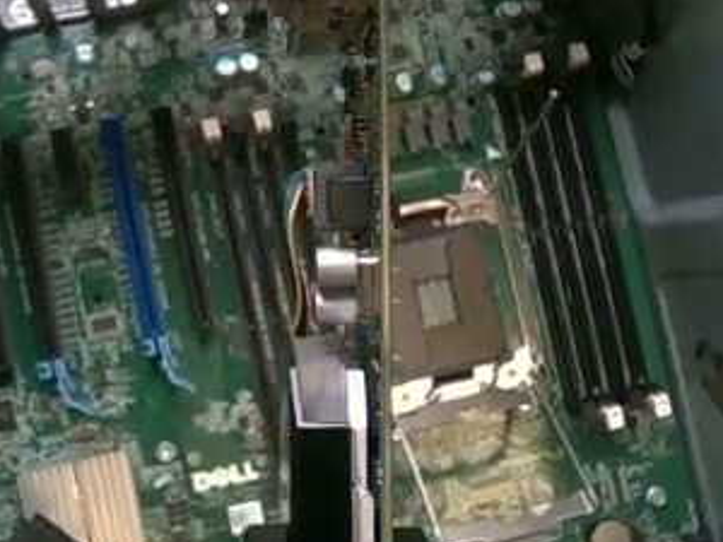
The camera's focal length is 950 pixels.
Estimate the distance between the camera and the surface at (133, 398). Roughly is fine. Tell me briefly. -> Around 378 mm.
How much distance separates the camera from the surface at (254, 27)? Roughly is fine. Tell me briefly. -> Looks like 387 mm.
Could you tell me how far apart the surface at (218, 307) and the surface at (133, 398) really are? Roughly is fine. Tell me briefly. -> Just about 50 mm.
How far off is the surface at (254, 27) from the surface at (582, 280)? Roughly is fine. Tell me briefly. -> roughly 173 mm
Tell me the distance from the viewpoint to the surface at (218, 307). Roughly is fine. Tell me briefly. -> About 384 mm.
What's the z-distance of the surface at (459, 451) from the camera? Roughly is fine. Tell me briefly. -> 402 mm or so.
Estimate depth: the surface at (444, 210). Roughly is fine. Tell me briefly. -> Roughly 401 mm from the viewpoint.
